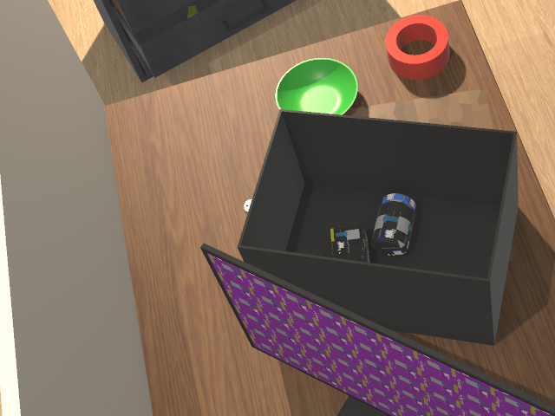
Operator: The bowl at pixel x=317, y=87 or the spot at x=232, y=5: which one is nearer the camera?
a) the spot at x=232, y=5
b) the bowl at pixel x=317, y=87
Robot: b
Operator: Is the jar at pixel x=394, y=225 in front of the spot at x=301, y=42, as seen from the camera?
a) No
b) Yes
Robot: b
Operator: camera to the spot at x=335, y=127 distance pls
a) 4.1 m
b) 1.8 m
c) 2.7 m
Robot: b
Operator: In this picture, how far from the camera is the spot at x=263, y=222?
a) 3.6 m
b) 2.5 m
c) 1.7 m
Robot: c
